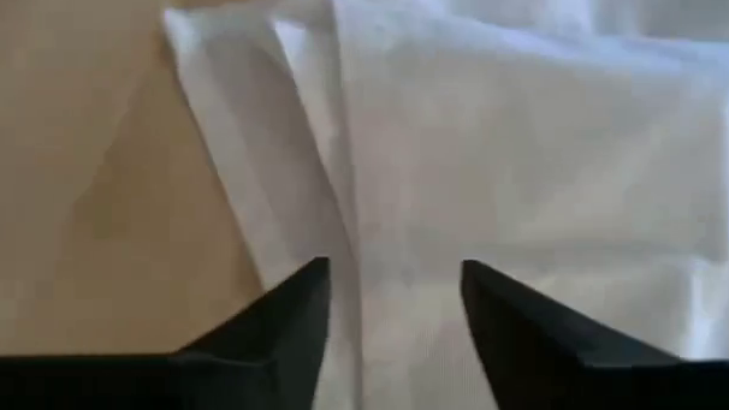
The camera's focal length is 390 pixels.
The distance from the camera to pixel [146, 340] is 12.2 cm.
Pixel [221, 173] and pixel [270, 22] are 6.1 cm apart.
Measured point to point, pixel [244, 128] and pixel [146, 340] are 7.7 cm apart.
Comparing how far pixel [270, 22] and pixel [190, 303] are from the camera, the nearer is pixel [190, 303].
